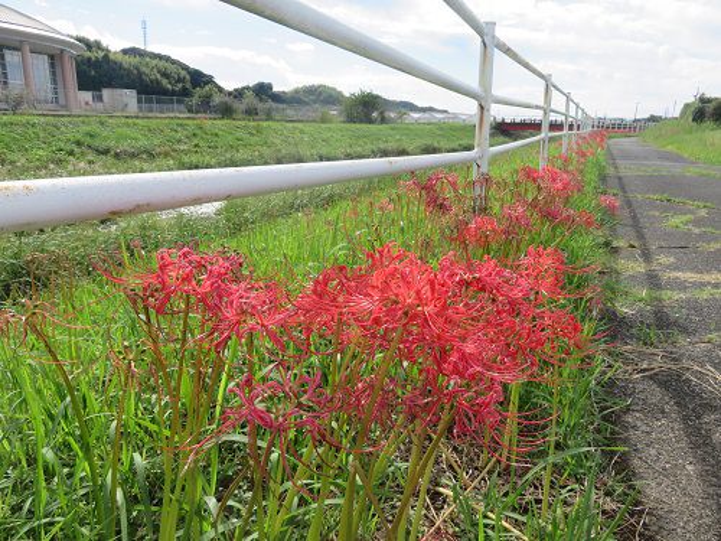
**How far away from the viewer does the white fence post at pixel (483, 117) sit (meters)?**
Roughly 3.964 m.

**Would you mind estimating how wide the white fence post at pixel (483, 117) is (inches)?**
Roughly 2.3 in.

